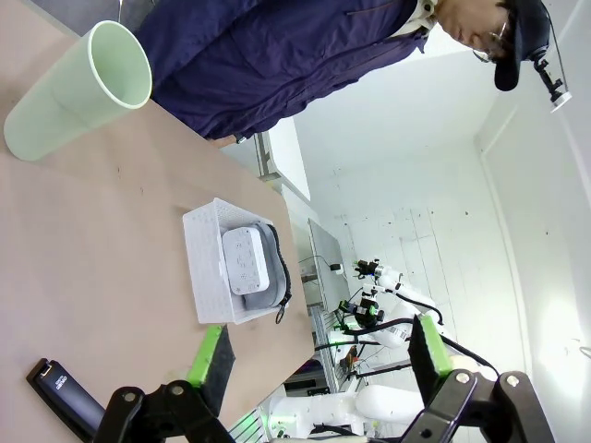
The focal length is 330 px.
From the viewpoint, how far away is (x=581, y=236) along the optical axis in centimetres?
186.9

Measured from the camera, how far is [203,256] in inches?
21.38

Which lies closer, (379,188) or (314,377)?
(314,377)

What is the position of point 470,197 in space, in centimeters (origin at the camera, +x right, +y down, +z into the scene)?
(192.4, -33.6, 337.1)

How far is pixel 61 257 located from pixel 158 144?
0.30 metres

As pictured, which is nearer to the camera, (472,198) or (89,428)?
(89,428)

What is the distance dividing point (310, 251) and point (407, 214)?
1.71 m

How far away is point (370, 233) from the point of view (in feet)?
11.92

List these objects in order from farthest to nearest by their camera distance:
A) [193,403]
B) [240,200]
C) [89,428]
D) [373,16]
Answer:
[240,200] → [373,16] → [89,428] → [193,403]

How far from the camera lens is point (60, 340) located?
0.27 m

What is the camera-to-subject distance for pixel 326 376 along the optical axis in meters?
1.96

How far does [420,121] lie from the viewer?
3095 mm

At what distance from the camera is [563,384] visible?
6.845ft

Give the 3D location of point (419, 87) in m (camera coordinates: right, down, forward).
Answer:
(1.073, -1.225, 2.622)

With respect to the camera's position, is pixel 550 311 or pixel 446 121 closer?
pixel 550 311

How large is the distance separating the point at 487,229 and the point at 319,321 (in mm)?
2324

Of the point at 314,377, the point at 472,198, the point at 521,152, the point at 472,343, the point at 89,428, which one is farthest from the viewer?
the point at 472,198

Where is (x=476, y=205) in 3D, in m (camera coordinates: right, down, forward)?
(1.976, -0.243, 3.337)

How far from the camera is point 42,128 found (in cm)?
23.3

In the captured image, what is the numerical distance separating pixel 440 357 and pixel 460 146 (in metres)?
3.98

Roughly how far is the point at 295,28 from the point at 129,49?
1.089 feet

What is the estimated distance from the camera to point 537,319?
2.61 m

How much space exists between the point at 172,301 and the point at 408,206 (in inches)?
134.35
